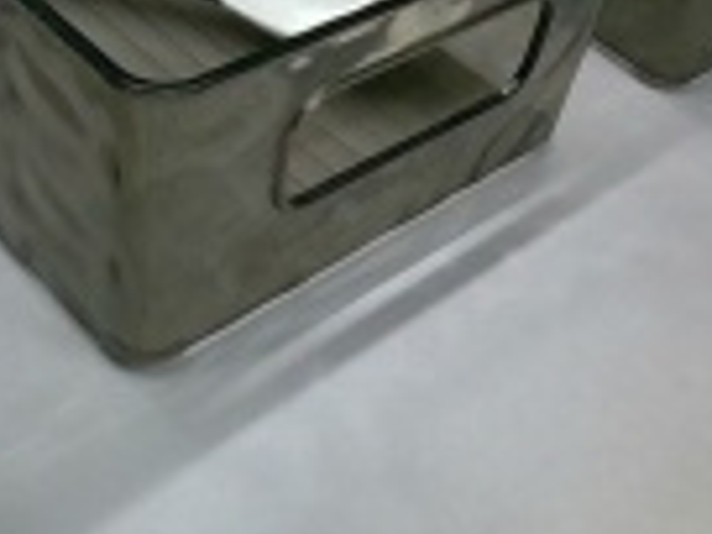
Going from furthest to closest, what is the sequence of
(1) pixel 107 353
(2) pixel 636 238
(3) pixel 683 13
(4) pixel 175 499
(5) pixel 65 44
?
(3) pixel 683 13 > (2) pixel 636 238 > (1) pixel 107 353 > (4) pixel 175 499 > (5) pixel 65 44

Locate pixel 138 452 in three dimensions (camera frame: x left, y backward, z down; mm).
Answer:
(45, -230, 38)

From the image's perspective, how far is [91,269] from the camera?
231 mm

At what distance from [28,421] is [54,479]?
1.5 cm

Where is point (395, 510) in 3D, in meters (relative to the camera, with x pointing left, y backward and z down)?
(-0.008, -0.231, 0.050)

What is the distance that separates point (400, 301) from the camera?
273 mm

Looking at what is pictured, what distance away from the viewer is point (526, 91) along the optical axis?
28.8 centimetres

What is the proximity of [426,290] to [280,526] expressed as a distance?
3.01 inches

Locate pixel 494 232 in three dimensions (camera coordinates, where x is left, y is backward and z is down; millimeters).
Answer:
(-35, -295, -8)

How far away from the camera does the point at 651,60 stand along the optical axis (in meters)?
0.353

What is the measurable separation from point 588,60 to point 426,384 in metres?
0.147

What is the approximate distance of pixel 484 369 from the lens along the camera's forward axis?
10.33 inches

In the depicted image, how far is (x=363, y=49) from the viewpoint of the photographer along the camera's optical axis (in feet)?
0.725

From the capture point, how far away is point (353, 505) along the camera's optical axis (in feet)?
0.756

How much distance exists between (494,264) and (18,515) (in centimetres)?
13.2

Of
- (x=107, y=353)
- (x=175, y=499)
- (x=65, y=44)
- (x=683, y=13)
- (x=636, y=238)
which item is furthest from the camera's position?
(x=683, y=13)

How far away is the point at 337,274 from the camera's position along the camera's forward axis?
0.898 ft

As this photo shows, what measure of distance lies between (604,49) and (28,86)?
20.6cm

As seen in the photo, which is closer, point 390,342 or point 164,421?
point 164,421

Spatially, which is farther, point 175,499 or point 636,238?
point 636,238

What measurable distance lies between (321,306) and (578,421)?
0.064 m

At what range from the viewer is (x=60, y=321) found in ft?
0.817
